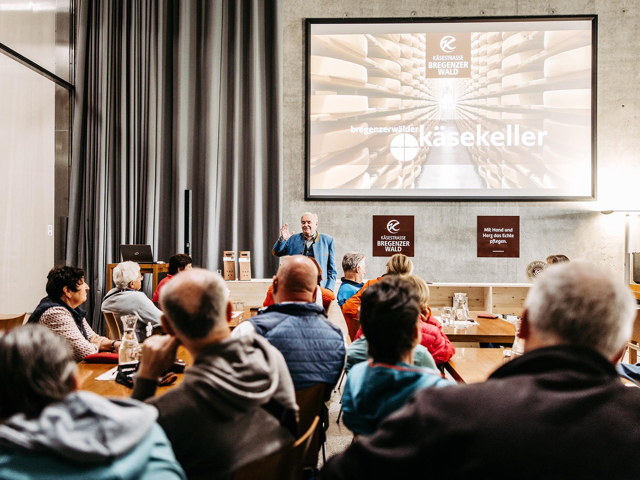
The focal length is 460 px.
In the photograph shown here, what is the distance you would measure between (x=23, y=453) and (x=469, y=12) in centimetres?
706

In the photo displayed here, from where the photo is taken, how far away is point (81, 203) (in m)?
6.48

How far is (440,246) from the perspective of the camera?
643 centimetres

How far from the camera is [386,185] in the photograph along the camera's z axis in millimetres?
6423

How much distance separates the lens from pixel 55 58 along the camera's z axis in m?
6.26

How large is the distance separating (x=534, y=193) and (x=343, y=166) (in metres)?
2.63

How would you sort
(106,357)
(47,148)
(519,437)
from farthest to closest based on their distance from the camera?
(47,148) > (106,357) > (519,437)

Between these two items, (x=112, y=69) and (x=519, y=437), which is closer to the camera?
(x=519, y=437)

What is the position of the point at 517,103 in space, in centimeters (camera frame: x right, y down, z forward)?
(267, -185, 630)

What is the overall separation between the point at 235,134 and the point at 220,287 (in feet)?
17.7

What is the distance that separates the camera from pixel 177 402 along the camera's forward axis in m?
1.14

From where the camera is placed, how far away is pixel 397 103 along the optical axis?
6.38m

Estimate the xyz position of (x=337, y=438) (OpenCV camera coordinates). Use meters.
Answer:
(0.12, 1.35, 3.17)

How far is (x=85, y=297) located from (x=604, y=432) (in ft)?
8.70

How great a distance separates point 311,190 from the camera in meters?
6.48

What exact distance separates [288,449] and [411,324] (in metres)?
0.53

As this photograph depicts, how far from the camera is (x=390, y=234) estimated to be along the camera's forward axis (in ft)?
21.2

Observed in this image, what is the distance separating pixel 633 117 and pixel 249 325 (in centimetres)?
669

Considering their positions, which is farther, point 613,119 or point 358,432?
point 613,119

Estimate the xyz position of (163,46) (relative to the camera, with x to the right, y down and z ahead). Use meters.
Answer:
(-2.18, -2.70, 6.45)

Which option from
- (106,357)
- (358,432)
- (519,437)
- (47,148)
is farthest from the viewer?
(47,148)

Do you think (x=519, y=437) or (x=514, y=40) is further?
(x=514, y=40)

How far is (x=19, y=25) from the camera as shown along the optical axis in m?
5.59
